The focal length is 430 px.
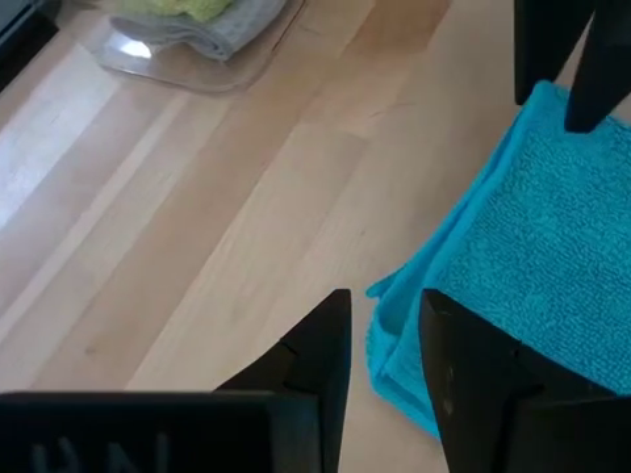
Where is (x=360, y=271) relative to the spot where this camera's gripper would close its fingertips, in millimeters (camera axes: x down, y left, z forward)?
(-4, -4, 94)

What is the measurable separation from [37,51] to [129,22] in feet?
0.350

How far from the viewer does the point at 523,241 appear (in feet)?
0.581

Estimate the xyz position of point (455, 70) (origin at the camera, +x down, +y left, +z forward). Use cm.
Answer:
(-9.5, -8.0, 23.9)

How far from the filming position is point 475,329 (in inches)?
3.08

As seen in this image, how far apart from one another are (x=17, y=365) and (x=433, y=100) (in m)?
0.264

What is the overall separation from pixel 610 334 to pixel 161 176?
0.244 metres

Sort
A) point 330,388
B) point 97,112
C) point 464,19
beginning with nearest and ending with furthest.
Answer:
point 330,388
point 464,19
point 97,112

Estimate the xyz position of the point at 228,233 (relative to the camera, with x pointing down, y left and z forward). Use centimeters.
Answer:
(-0.2, 4.6, 23.2)

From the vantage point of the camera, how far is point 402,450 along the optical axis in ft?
0.543

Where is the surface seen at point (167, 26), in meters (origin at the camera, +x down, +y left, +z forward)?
(-0.134, 0.094, 0.278)

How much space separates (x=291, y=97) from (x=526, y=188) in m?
0.149

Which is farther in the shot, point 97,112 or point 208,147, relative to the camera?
point 97,112

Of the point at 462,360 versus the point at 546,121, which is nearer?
the point at 462,360

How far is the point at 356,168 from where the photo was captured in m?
0.228

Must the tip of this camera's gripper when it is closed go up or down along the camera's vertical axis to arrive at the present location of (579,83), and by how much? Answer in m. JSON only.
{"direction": "up", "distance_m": 0.078}

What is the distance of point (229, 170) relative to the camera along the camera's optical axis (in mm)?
250

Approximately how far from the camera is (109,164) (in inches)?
10.93

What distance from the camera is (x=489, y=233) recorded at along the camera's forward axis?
0.182 metres

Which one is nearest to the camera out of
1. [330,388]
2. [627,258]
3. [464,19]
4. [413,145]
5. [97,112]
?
[330,388]

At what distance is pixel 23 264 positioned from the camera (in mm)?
260

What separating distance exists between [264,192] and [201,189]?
0.039m

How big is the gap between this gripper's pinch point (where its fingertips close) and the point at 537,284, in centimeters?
9.6

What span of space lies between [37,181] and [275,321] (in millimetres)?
197

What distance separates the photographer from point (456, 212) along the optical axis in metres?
0.184

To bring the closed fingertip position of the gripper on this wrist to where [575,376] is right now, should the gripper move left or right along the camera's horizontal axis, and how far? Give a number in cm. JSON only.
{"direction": "right", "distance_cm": 2.0}

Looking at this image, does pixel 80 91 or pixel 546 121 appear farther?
pixel 80 91
